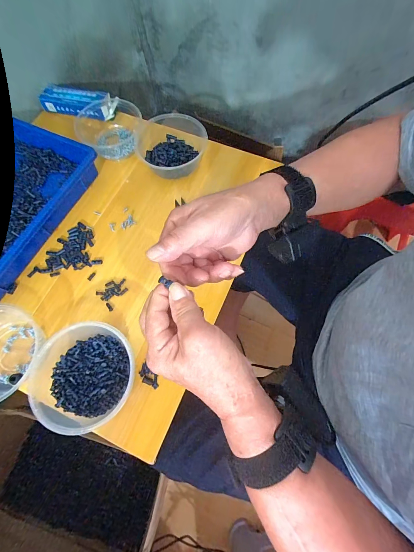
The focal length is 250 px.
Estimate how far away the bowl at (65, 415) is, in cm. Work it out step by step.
Edges: (81, 322), (81, 435)
Real span ≈ 16.9 cm
Span in the image = 435 - 322 = 113 px
Distance from the camera = focal length · real span / span in the image = 250 · 16.9 / 113 = 37.4 cm
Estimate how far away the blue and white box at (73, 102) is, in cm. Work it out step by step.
Edges: (39, 95), (116, 108)
Real span ≈ 17.8 cm
Span in the image = √((116 - 39)² + (108 - 95)²) = 78 px
Distance from the camera = focal length · real span / span in the image = 250 · 17.8 / 78 = 57.1 cm
